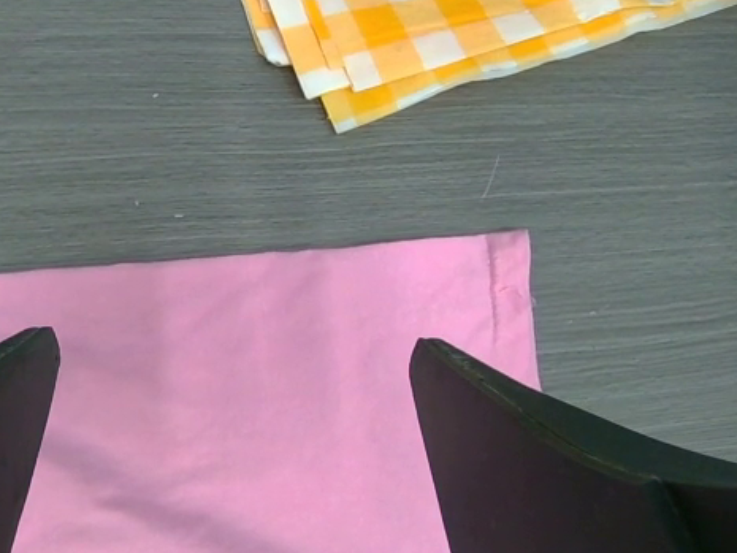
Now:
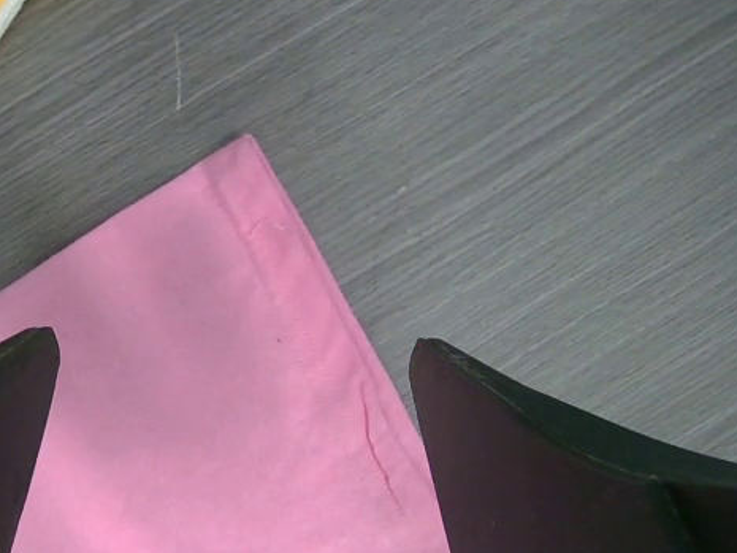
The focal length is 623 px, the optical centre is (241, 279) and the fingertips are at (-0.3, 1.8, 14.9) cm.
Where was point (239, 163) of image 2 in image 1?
[516, 244]
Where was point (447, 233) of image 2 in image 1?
[610, 354]
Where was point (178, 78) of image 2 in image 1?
[490, 180]
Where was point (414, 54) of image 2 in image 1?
[626, 236]
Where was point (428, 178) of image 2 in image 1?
[610, 314]
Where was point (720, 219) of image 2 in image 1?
out of view
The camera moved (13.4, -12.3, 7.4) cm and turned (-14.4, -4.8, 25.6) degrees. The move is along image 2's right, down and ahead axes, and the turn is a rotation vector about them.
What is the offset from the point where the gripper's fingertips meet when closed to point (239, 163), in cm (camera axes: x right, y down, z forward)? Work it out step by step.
Match in image 1: (516, 244)
Lens distortion: small
Without the rotation = (516, 244) rotated by (14.4, 4.8, -25.6) degrees = (518, -64)
Disparity in x = 518 - 239 = 279 px
Pixels from centre = 518 - 241 = 277 px
Depth = (focal length * move right - pixels from centre * move ahead) / disparity = (623 * 13.4 - 277 * 7.4) / 279 = (8348.2 - 2049.8) / 279 = 6298.4 / 279 = 22.6 cm
Right of the camera = (x - centre x) * depth / focal length = (239 - 241) * 22.6 / 623 = -0.1 cm
Down from the camera = (y - centre y) * depth / focal length = (163 - 279) * 22.6 / 623 = -4.2 cm
From the fingertips = (right, down, depth) - fingertips = (-0.1, -4.2, 22.6) - (-0.3, 1.8, 14.9) = (0.2, -6.0, 7.7) cm
Between the fingers? no
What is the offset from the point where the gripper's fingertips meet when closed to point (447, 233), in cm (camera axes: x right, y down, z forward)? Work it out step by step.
Match in image 1: (610, 354)
Lens distortion: small
Without the rotation = (610, 354) rotated by (14.4, 4.8, -25.6) degrees = (658, 6)
Disparity in y = 6 - 233 = -227 px
Pixels from centre = 6 - 279 = -273 px
Depth = (focal length * move down - pixels from centre * move ahead) / disparity = (623 * (-12.3) - (-273) * 7.4) / (-227) = (-7662.9 - (-2020.2)) / (-227) = -5642.7 / (-227) = 24.9 cm
Right of the camera = (x - centre x) * depth / focal length = (447 - 241) * 24.9 / 623 = 8.2 cm
Down from the camera = (y - centre y) * depth / focal length = (233 - 279) * 24.9 / 623 = -1.8 cm
From the fingertips = (right, down, depth) - fingertips = (8.2, -1.8, 24.9) - (-0.3, 1.8, 14.9) = (8.5, -3.6, 10.0) cm
Between the fingers? no
